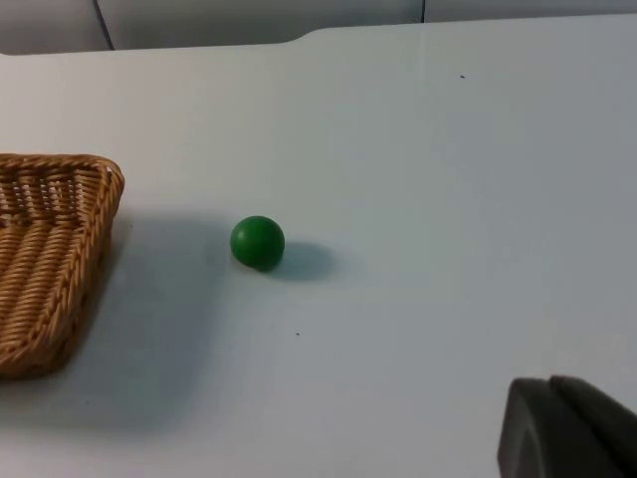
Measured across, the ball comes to 0.044 m.
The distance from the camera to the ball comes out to 0.475 m.
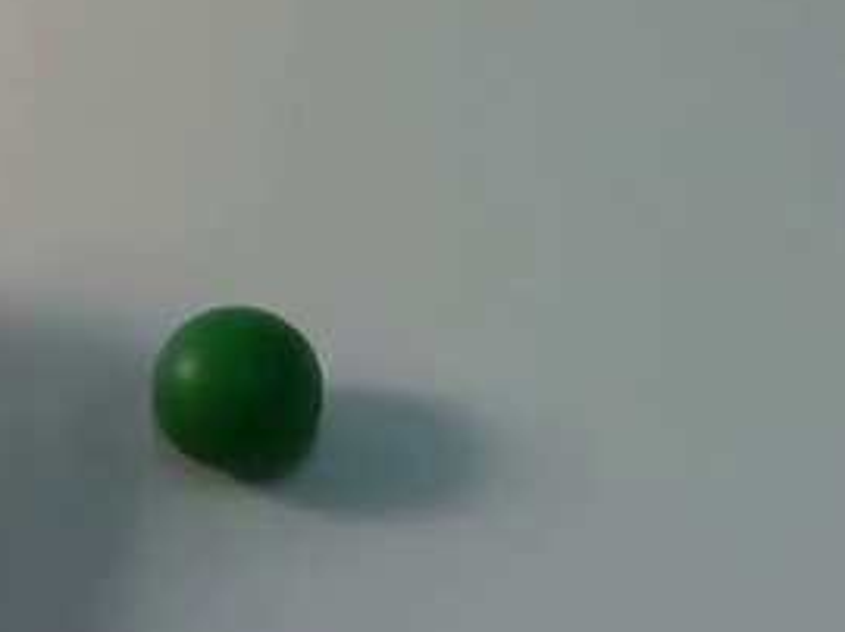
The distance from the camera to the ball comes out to 0.476 m.
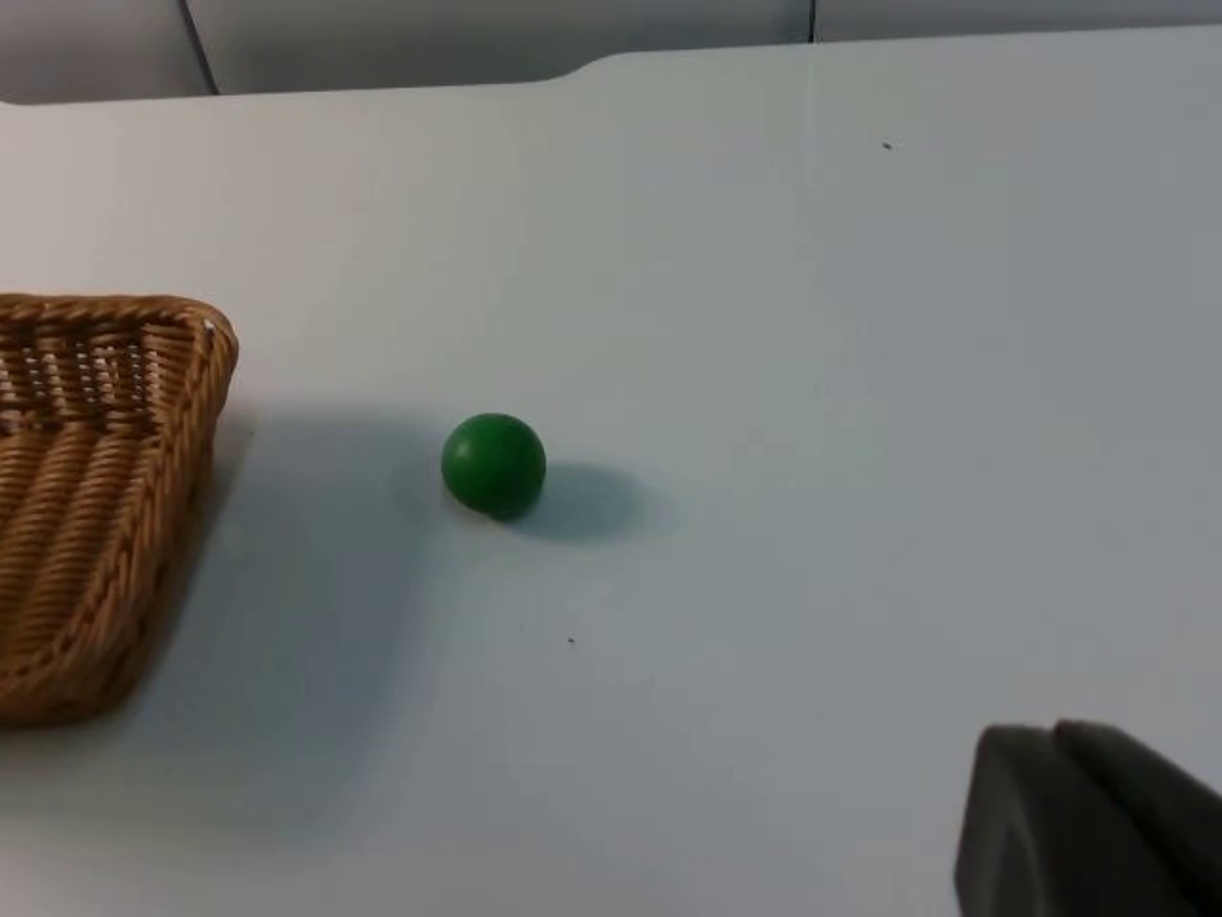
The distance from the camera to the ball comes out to 0.475 m.
